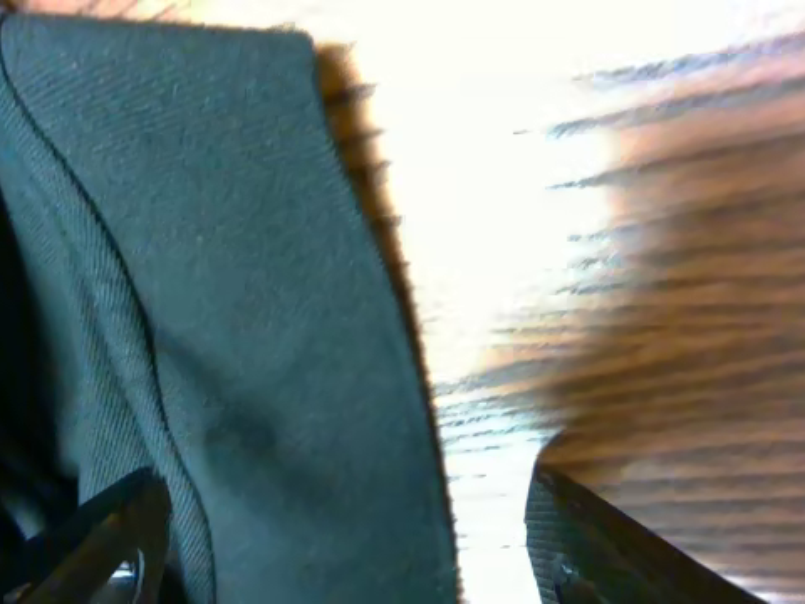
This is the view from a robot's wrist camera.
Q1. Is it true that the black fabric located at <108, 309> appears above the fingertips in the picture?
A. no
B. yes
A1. B. yes

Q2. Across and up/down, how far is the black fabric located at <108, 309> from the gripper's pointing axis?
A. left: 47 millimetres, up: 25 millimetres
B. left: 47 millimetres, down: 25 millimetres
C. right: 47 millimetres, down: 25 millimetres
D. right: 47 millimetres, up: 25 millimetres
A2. A. left: 47 millimetres, up: 25 millimetres

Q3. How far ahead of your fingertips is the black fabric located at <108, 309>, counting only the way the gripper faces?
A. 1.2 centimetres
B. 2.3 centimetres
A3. B. 2.3 centimetres

